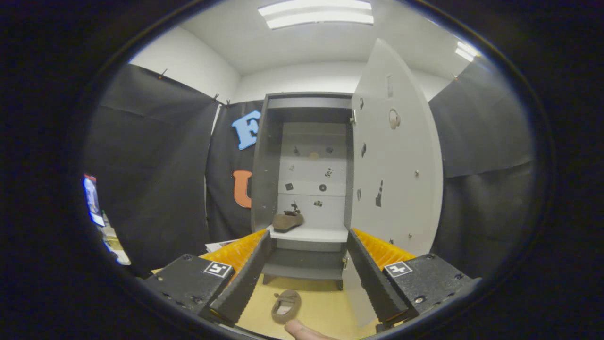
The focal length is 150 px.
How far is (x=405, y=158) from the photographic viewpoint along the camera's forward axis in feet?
0.637

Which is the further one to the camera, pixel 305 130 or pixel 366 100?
pixel 305 130

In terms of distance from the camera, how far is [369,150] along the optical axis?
1.169ft

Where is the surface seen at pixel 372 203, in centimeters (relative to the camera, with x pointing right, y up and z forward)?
(14.8, -7.1, 31.9)

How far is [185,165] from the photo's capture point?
0.879 meters

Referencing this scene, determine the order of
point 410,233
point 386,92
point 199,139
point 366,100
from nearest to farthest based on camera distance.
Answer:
1. point 410,233
2. point 386,92
3. point 366,100
4. point 199,139

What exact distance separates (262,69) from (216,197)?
1939mm

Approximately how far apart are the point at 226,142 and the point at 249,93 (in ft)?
2.841

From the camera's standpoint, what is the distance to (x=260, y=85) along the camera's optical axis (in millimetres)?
1483

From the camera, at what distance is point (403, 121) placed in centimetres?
18.9

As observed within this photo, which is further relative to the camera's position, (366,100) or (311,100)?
(311,100)

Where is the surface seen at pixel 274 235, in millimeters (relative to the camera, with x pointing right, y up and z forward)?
(-119, -257, 538)

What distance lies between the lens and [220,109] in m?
1.160

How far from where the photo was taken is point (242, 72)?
1.531m

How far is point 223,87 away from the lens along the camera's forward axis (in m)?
1.261

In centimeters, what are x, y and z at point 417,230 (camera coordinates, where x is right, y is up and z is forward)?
(13.7, -7.7, 14.2)

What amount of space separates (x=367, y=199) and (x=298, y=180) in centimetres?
46.9

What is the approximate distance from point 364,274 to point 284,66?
223.6cm

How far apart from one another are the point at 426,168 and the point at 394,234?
126 mm

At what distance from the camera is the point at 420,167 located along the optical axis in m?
0.156

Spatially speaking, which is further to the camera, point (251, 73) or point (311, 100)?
point (251, 73)

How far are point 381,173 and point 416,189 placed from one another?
123mm

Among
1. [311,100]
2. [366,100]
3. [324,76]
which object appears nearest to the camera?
[366,100]
